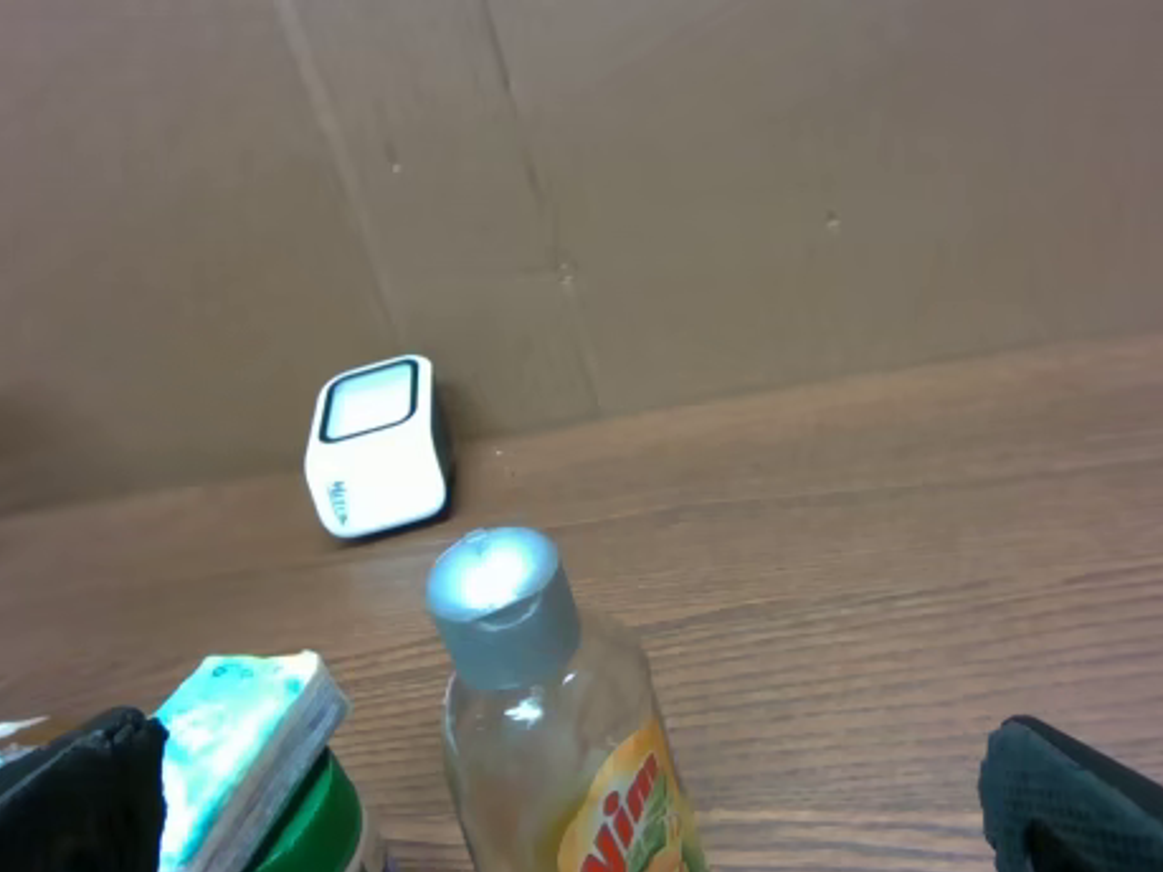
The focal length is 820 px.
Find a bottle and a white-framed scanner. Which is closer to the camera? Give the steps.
Bottle: at (561, 771), depth ≈ 18.6 cm
White-framed scanner: at (381, 442), depth ≈ 54.9 cm
Depths: 18.6 < 54.9
Closer: bottle
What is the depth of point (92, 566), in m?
0.655
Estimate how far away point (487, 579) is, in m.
0.175
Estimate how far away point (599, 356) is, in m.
0.636
